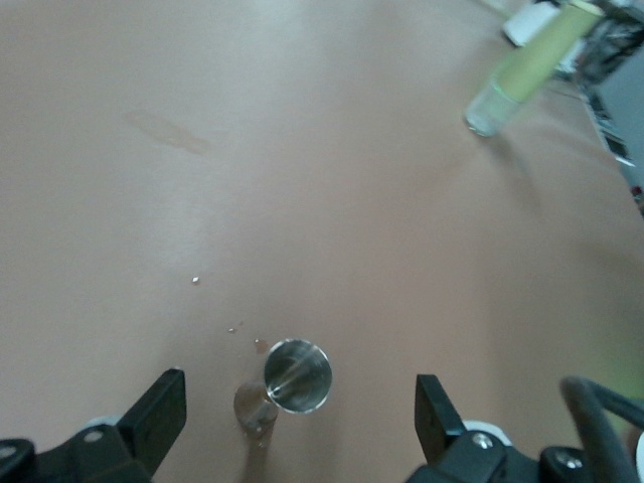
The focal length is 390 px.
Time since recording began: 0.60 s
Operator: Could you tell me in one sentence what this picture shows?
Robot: A small shiny metal double-ended cup stands on a pinkish-beige surface with a few drops of liquid beside it, while black gripper parts show at the bottom and a bottle-like object with a pale green upper part is near the top right.
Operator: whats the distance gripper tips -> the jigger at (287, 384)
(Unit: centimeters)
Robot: 9.8 cm.
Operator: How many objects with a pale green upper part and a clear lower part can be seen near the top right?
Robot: Just one
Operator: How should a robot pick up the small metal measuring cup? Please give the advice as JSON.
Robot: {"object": "small metal measuring cup", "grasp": "close the fingers gently around its sides", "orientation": "keep it upright in case there is liquid inside", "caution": "the surface may be wet and slippery"}
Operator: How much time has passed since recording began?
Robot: 0.60 s
